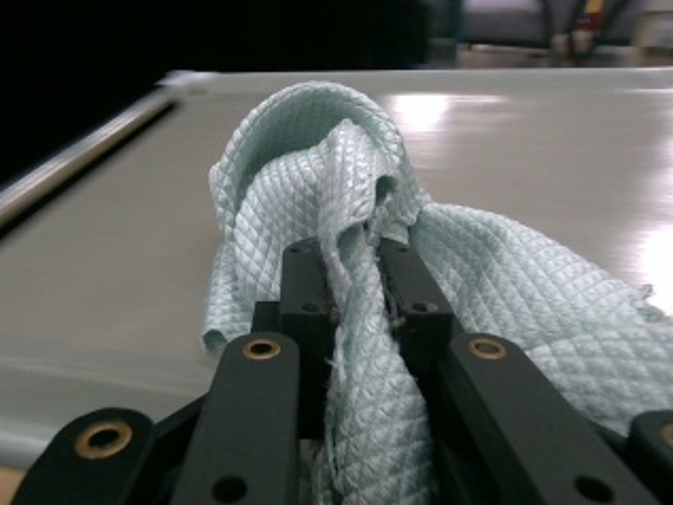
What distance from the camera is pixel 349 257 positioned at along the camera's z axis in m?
0.092

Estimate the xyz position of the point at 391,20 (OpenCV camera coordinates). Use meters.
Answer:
(0.163, -0.695, 1.384)

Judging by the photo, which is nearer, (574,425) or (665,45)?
(574,425)

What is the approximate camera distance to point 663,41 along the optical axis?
1.266 metres

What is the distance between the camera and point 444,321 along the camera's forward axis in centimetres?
7.7

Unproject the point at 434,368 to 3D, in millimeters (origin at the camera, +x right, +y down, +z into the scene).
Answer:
(16, 19, 78)

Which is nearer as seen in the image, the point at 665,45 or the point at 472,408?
the point at 472,408

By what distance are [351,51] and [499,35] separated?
1949 millimetres

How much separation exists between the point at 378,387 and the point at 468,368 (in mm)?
15

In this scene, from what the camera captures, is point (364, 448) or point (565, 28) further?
point (565, 28)

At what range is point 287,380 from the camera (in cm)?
6.4

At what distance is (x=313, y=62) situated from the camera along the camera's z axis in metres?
1.426

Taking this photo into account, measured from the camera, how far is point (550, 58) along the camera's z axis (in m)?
3.009

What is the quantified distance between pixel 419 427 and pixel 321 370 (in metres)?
0.018

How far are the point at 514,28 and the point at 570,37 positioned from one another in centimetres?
47.9

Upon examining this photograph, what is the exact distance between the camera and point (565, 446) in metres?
0.055

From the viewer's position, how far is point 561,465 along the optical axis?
5.3 centimetres

